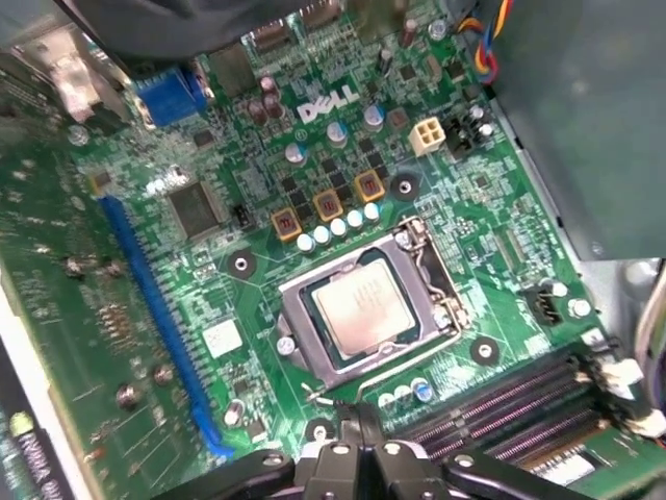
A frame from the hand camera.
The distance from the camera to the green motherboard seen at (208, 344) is 6.6 inches.
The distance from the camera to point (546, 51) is 5.7 inches.
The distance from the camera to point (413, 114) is 6.9 inches.
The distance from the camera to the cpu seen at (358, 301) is 6.4 inches.
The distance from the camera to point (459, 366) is 6.7 inches.
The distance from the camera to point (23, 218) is 4.4 inches.
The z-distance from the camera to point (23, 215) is 4.4 inches.
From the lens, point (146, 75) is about 4.7 inches away.
